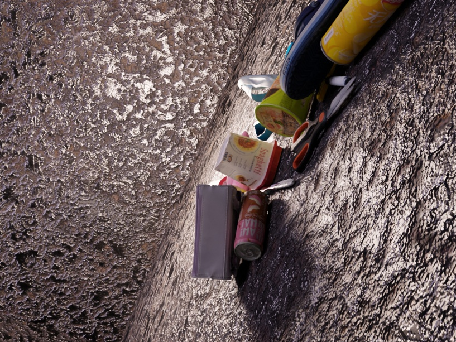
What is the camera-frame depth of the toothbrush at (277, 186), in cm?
105.2
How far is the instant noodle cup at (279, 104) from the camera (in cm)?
106.3
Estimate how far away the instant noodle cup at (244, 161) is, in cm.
117.7
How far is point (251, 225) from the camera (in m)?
1.017
